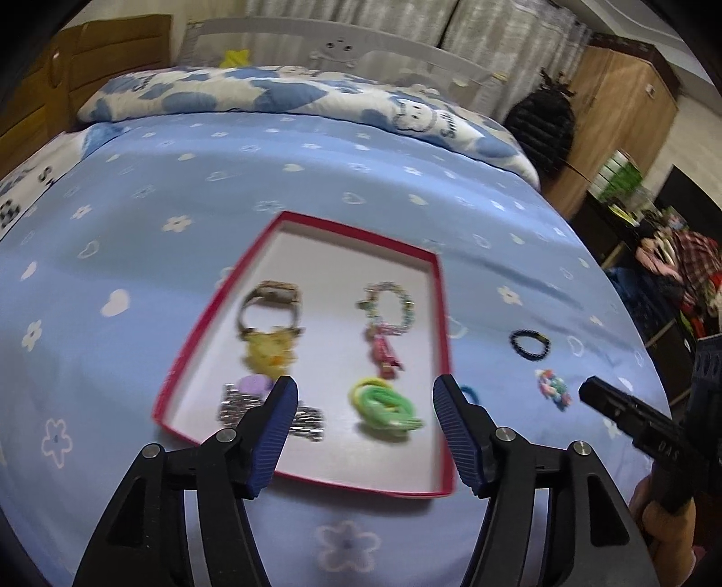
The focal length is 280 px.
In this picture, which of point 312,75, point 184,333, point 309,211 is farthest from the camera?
point 312,75

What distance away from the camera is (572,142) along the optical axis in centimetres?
141.1

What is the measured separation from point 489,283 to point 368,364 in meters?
0.252

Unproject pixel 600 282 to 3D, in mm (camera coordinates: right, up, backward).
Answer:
(624, 71, -540)

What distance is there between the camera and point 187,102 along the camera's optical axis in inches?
23.79

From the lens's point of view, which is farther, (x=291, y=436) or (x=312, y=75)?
(x=312, y=75)

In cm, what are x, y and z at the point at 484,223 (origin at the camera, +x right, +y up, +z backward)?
(25.6, 18.3, -53.7)

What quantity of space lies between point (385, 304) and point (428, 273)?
0.310 ft

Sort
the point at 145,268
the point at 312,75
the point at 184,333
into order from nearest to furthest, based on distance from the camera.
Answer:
the point at 184,333 < the point at 145,268 < the point at 312,75

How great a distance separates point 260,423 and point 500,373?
10.80 inches

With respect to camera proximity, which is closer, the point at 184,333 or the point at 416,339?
the point at 184,333

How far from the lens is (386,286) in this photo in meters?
0.324

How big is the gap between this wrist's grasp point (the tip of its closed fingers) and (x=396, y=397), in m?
0.099

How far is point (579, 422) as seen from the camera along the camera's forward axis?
0.825 feet

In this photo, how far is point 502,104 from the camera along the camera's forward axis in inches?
65.12

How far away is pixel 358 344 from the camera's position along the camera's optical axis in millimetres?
260

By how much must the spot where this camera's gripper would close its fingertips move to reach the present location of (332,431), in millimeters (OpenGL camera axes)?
(-25, -58, -67)

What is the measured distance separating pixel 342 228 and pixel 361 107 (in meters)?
0.741

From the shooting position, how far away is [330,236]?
351 mm

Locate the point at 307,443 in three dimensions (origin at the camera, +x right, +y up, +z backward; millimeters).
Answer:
(-43, -99, -186)

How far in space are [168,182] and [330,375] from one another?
17.49 inches

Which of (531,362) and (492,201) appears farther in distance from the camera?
(492,201)

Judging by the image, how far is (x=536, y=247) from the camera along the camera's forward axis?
55.0 cm

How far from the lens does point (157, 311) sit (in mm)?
217

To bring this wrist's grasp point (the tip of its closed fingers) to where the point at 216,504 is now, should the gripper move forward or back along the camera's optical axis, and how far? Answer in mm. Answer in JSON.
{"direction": "back", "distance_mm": 84}

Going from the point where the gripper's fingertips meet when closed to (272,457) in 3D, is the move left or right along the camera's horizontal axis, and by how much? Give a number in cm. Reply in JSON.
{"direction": "left", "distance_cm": 3.1}

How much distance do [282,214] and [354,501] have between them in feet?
1.068
